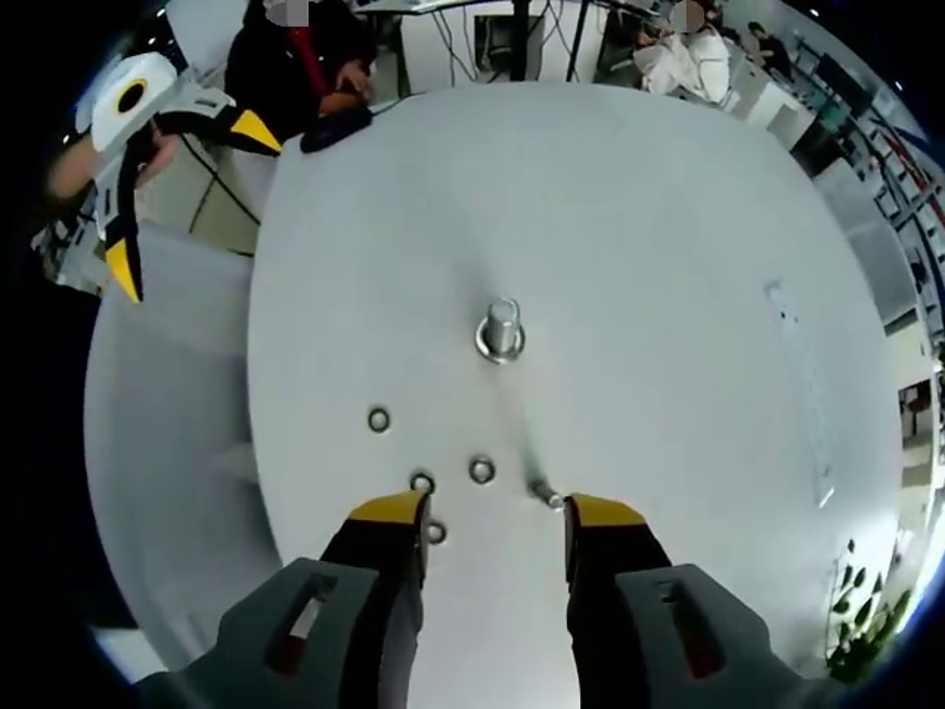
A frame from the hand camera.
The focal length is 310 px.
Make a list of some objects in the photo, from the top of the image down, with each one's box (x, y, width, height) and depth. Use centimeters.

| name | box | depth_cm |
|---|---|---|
| black computer mouse | [300, 106, 72, 48] | 29.9 |
| silver metal bolt | [475, 298, 51, 65] | 19.3 |
| small silver screw | [483, 298, 37, 58] | 18.3 |
| small metal nut | [368, 406, 23, 28] | 22.3 |
| small metal nut | [468, 456, 28, 28] | 21.2 |
| small metal nut | [409, 468, 27, 27] | 21.1 |
| small metal nut | [427, 520, 20, 27] | 20.1 |

